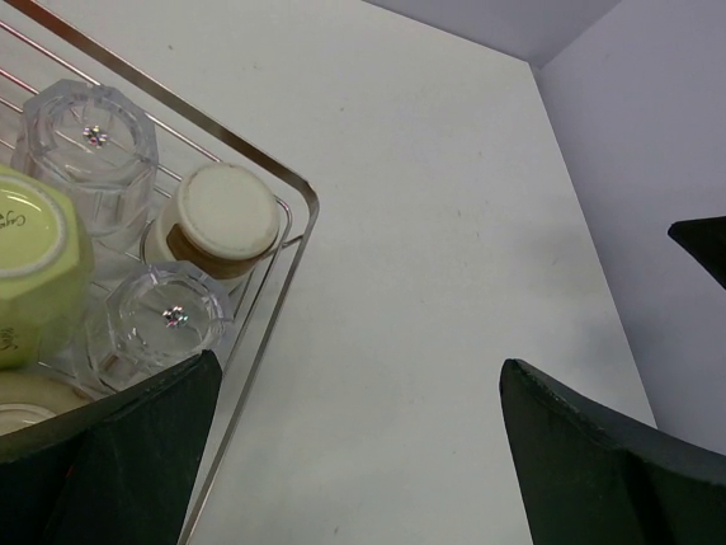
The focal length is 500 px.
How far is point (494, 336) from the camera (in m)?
0.58
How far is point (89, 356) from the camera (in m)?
0.28
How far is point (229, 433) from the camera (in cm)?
37.3
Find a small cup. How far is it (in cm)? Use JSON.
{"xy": [220, 225], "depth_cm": 29.7}
